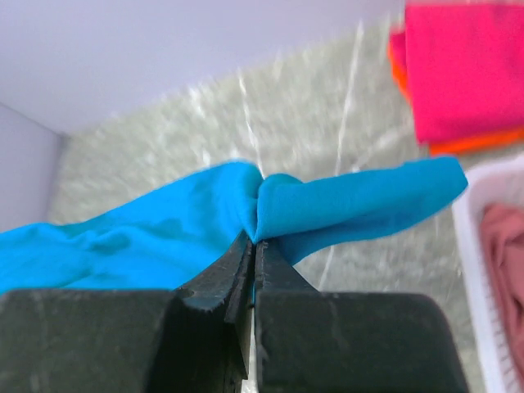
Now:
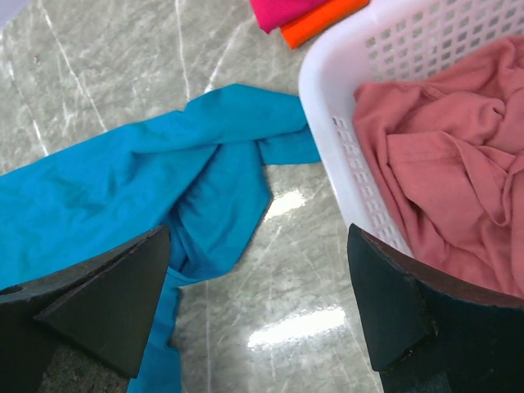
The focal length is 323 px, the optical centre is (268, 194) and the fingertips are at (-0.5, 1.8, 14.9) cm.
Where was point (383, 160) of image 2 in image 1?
[499, 262]
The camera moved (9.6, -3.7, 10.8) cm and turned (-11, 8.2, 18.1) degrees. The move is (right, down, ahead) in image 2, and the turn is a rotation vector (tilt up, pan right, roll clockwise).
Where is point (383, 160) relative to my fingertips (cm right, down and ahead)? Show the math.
Same point in image 1: (499, 262)
Lens distortion: too large to triangulate
Depth by eye ≈ 23.6 cm
Right of the camera = (x - centre x) · depth / focal length = (383 - 268) · 23.6 / 323 = 8.4 cm
Down from the camera = (y - centre y) · depth / focal length = (160 - 194) · 23.6 / 323 = -2.5 cm
Offset = (right, down, depth) - fingertips = (8.4, -2.5, 23.6) - (-0.5, 1.8, 14.9) = (8.9, -4.3, 8.7) cm
If I closed now, would that point be between the fingertips? no
